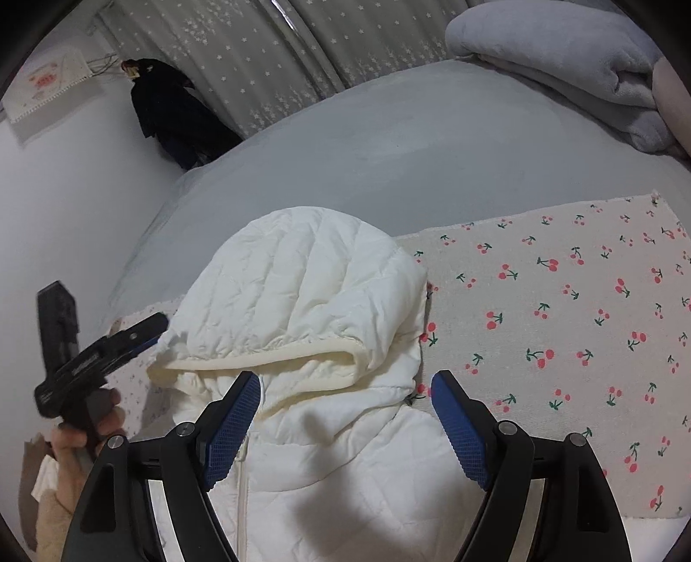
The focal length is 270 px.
Between point (193, 224) and point (419, 108), the one closer to the camera is point (419, 108).
Between point (266, 523) and point (196, 349), the one closer to the camera is point (266, 523).
Between point (564, 279) and point (522, 255), the one closer to the camera is point (564, 279).
The 3D distance between point (266, 523) and point (564, 279) comes to 0.250 meters.
